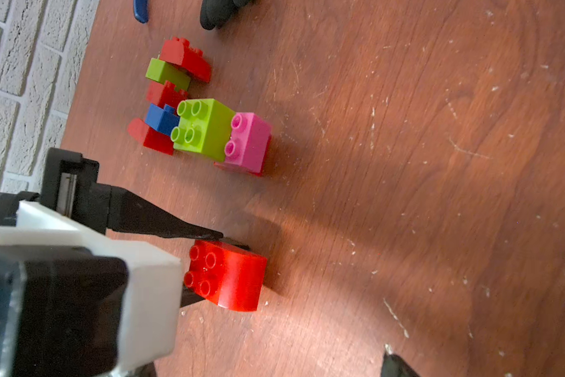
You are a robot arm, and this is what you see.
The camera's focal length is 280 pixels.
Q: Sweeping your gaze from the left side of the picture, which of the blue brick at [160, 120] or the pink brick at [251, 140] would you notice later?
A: the pink brick
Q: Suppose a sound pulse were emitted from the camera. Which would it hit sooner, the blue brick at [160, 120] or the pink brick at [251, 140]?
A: the pink brick
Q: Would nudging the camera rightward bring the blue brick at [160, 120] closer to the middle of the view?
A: no
